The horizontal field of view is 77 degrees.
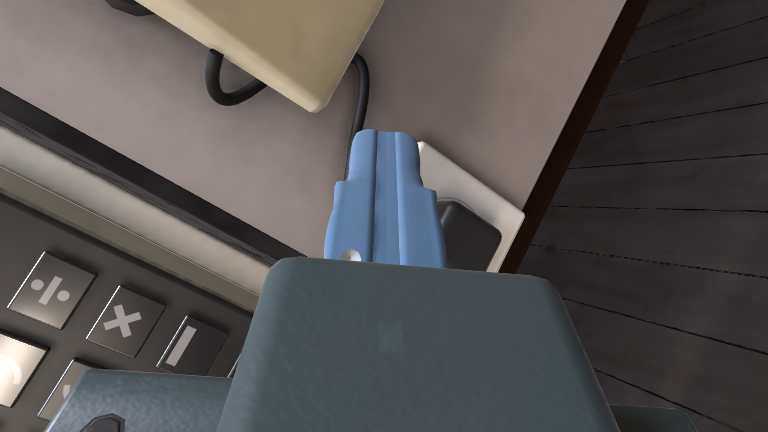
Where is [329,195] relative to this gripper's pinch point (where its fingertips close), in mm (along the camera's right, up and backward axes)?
(-30, -11, -94)

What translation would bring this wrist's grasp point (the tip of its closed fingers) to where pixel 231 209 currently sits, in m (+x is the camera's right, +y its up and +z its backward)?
(-0.077, -0.018, -0.076)

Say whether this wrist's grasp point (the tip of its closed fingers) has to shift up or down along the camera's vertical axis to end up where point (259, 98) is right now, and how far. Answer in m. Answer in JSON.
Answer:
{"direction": "up", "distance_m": 0.038}

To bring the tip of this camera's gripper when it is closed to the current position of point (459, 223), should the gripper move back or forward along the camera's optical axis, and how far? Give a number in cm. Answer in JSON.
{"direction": "forward", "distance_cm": 8.3}

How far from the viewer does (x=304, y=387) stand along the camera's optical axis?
0.122 ft

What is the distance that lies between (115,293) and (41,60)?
0.107 metres

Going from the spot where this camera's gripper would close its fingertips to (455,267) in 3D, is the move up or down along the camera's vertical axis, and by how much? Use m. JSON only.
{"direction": "down", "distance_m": 0.048}

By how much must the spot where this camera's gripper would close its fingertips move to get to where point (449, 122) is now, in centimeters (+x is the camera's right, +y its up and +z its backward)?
(3.9, 3.4, -12.0)

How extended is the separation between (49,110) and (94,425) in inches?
8.16

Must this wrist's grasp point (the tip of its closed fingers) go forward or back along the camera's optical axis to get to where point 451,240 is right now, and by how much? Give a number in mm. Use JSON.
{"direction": "forward", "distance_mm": 82}

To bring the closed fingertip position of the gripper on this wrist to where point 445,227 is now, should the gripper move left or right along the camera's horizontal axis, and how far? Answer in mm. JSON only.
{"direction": "right", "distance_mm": 32}

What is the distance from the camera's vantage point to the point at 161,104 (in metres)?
0.230

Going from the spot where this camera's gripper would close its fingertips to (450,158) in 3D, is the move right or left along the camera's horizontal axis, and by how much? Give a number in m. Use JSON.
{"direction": "right", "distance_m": 0.040}

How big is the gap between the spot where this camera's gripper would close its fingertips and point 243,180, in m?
0.105

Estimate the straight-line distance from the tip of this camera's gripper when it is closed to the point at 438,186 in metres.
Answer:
0.110

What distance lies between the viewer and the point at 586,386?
40mm

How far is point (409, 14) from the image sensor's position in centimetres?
27.5

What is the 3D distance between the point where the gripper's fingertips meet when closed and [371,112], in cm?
10.8

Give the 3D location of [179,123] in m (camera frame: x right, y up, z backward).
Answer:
(-0.099, 0.045, -0.233)

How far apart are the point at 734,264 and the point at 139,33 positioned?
0.981 m
